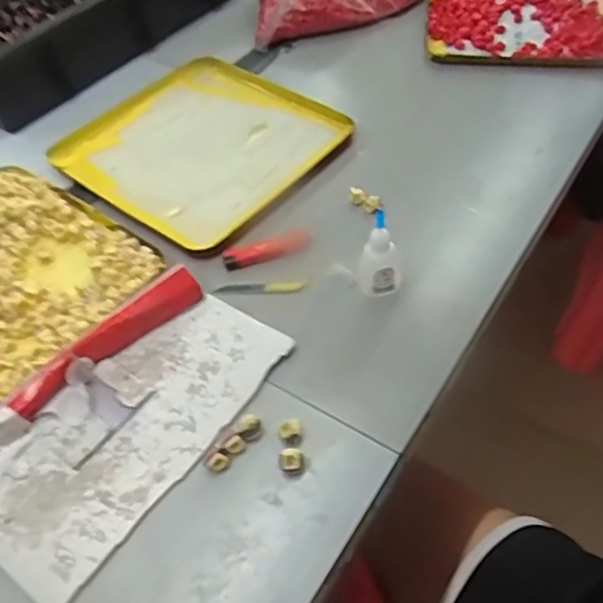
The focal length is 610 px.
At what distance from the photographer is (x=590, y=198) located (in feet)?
3.036

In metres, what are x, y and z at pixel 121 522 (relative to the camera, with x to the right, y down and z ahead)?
(-0.118, 0.145, 0.410)

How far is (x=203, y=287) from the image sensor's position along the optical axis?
1.775ft

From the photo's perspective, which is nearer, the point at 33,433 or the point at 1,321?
the point at 33,433

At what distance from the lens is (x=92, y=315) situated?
0.508 metres

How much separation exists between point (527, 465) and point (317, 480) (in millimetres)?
900

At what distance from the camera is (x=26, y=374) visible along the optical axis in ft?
1.547

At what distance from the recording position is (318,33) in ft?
2.524

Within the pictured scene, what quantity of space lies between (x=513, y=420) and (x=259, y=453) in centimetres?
89.1

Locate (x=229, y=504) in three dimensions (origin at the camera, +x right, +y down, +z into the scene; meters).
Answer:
(-0.048, 0.137, 0.414)

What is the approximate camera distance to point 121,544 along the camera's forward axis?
0.400 metres

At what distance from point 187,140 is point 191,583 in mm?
450

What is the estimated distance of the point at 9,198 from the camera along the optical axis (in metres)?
0.595

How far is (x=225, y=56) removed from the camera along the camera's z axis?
76.3 cm

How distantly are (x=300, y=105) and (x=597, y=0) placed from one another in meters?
0.431

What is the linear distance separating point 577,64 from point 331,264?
16.10 inches

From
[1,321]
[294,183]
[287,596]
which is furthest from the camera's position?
[294,183]

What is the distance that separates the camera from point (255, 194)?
1.968 ft

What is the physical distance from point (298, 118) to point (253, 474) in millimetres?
400

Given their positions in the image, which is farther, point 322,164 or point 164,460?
point 322,164

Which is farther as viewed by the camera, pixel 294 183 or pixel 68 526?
pixel 294 183

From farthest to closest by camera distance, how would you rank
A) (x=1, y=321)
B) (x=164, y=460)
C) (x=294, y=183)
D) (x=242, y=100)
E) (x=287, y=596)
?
1. (x=242, y=100)
2. (x=294, y=183)
3. (x=1, y=321)
4. (x=164, y=460)
5. (x=287, y=596)

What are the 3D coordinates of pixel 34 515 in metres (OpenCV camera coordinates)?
(-0.176, 0.143, 0.418)
